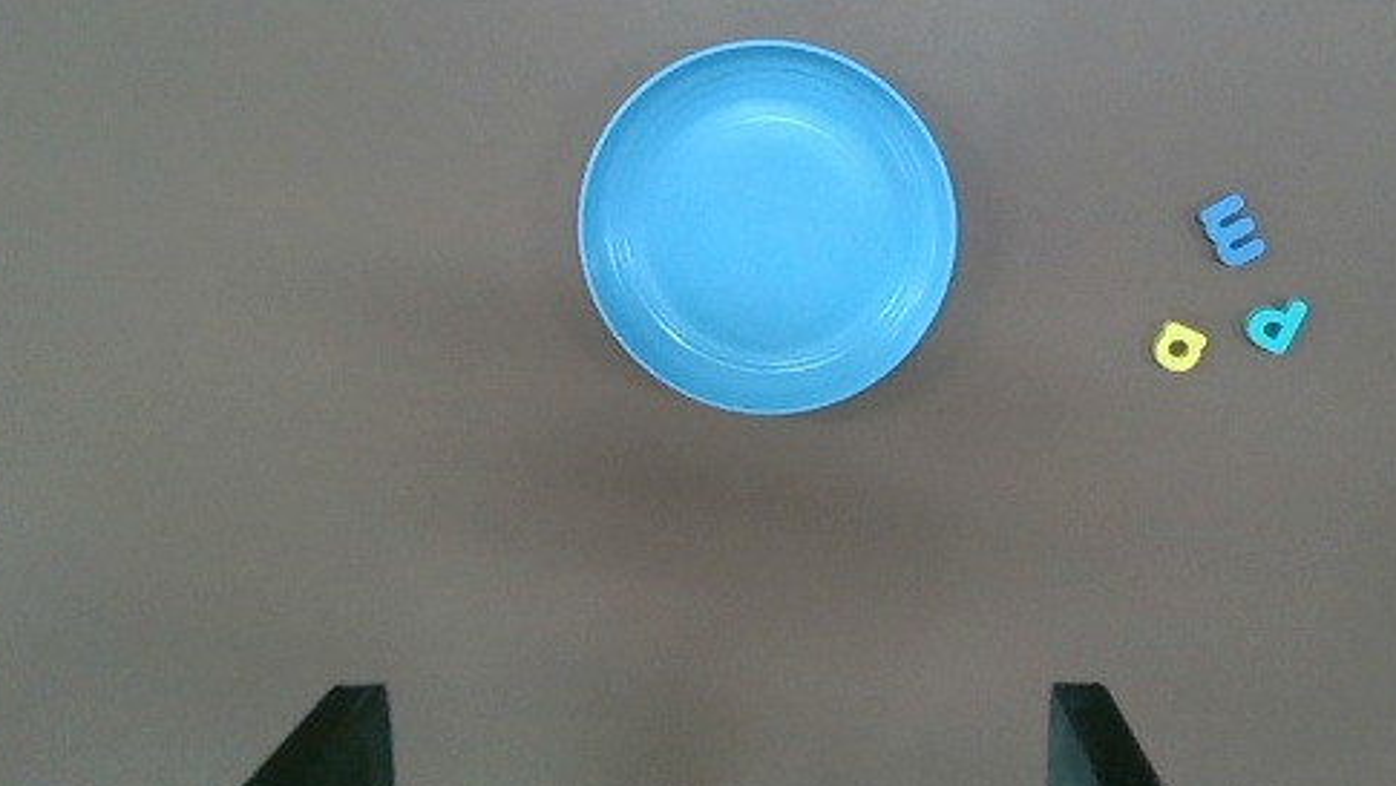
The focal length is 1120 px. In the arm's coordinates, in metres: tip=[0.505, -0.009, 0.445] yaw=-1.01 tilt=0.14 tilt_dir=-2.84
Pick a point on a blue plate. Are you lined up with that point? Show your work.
Blue plate: at (769, 214)
Where the gripper would land: (805, 215)
Offset right in the picture ≈ -0.020 m
Offset up in the picture ≈ 0.001 m
Picture right, in the arm's axes = (cos(yaw), sin(yaw)) = (cos(-1.01), sin(-1.01)) = (0.532, -0.847)
Picture up, in the arm's axes = (-sin(yaw), cos(yaw)) = (0.847, 0.532)
Move = offset right × picture right + offset up × picture up = -0.020 × (0.532, -0.847) + 0.001 × (0.847, 0.532) = (-0.010, 0.017) m
Target = tip + move = (0.505, -0.009) + (-0.010, 0.017) = (0.495, 0.008) m
Length of the move = √((-0.010)² + 0.017²) = 0.01972 m
Lined up (within 0.02 m)? 0.01972 < 0.02, so yes
